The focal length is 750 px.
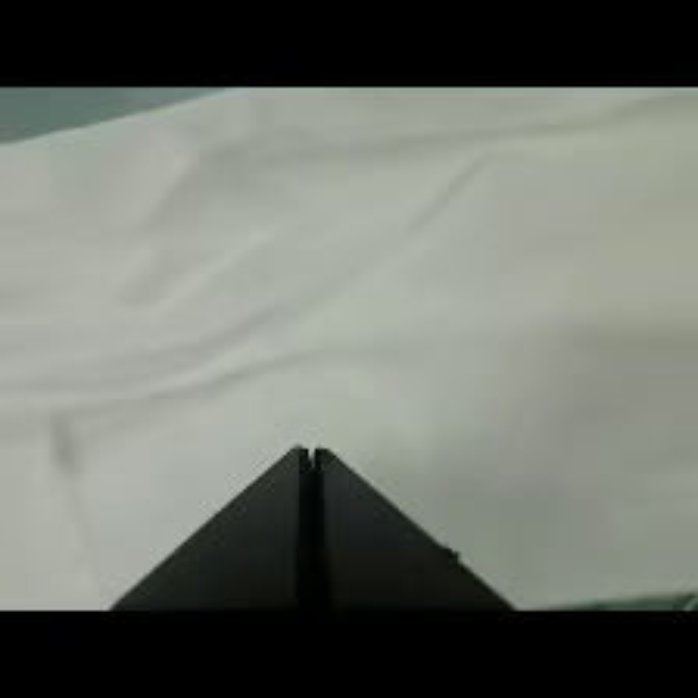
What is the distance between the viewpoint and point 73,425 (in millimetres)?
242

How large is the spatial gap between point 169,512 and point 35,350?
2.92 inches

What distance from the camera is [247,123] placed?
266mm

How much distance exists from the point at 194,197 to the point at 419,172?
0.102 metres

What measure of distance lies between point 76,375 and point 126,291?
0.032 m

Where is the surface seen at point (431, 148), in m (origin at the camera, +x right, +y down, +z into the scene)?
(0.044, -0.088, 0.309)

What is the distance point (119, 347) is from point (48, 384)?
2.6 centimetres

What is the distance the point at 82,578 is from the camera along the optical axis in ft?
0.817

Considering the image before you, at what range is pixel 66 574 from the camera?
0.246 meters

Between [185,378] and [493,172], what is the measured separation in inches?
6.40

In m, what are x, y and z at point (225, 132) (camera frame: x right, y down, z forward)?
(-0.035, -0.080, 0.261)

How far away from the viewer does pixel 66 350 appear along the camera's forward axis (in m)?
0.238

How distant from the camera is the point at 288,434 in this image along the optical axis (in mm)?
290

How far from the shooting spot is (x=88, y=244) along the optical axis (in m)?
0.238

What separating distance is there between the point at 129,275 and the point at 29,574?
101mm

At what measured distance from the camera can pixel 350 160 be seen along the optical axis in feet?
0.959

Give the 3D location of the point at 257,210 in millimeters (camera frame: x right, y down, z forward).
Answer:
(-25, -55, 271)

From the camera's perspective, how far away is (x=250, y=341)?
276mm
